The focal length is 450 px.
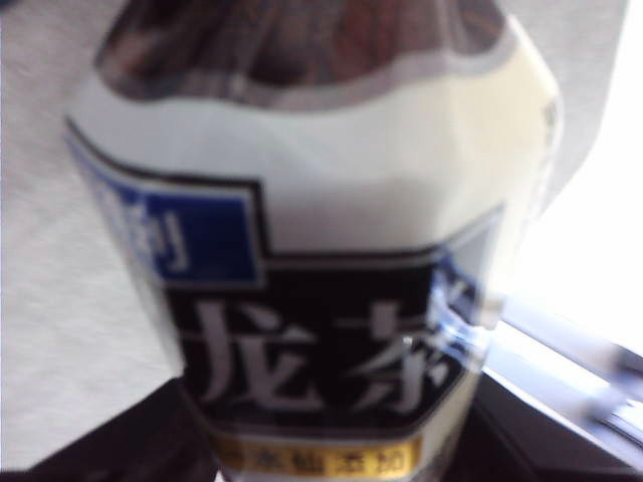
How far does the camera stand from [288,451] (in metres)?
0.060

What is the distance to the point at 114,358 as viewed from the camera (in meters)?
0.236

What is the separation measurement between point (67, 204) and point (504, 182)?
17.5 centimetres

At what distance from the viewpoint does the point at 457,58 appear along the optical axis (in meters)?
0.087

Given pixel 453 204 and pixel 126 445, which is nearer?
pixel 453 204

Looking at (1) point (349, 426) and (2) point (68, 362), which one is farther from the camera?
(2) point (68, 362)

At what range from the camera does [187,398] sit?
3.44 inches

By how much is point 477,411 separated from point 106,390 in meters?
0.220

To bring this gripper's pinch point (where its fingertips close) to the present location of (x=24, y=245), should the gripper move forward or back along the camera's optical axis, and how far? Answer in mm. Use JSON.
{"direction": "forward", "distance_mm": 63}

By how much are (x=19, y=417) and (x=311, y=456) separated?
0.722ft

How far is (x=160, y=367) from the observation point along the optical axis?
258mm

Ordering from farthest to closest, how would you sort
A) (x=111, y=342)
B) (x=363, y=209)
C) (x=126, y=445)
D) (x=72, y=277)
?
(x=111, y=342) → (x=72, y=277) → (x=126, y=445) → (x=363, y=209)

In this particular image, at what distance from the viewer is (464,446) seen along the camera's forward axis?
0.089m

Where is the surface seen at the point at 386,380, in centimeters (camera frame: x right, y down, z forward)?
(0.7, 1.7, 5.4)

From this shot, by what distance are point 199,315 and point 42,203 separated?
17.1cm

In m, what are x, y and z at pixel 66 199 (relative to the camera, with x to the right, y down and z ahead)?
(-0.110, -0.017, 0.191)

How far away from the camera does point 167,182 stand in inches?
1.76

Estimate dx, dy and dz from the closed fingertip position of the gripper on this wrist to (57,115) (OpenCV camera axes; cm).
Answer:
(-10.6, -7.7, 5.2)

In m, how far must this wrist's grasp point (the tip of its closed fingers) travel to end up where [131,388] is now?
0.177

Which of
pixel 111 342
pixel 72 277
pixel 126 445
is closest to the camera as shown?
pixel 126 445

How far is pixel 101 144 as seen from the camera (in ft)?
0.198

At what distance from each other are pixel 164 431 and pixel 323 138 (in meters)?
0.060

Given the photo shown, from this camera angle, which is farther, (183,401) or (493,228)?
(493,228)

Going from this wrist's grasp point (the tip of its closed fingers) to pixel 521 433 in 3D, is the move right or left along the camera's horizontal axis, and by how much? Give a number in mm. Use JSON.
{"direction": "right", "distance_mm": 31}

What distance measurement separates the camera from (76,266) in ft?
0.672

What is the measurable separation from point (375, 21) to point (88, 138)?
4.3 centimetres

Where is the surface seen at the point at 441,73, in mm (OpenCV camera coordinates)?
(15, -22, 60)
